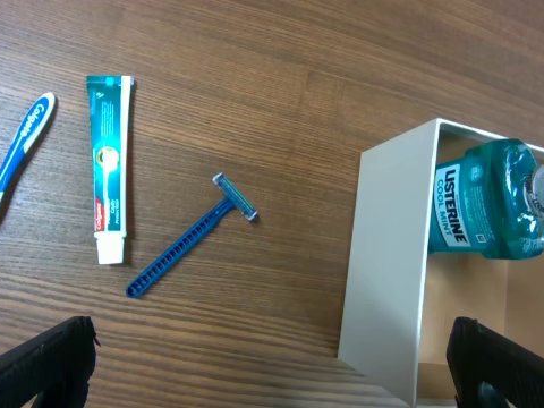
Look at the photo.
Should a gripper that must stay clear of the teal toothpaste tube avoid moving right from the bottle at (501,198), as seen by the camera?
=> no
Suppose the image were accidentally flipped top-to-bottom. On which side of centre would the teal toothpaste tube then be, left or right?
=> left
Which sideways error, left or right from the camera's view, does the bottle at (501,198) have when the gripper is the reference?
=> right
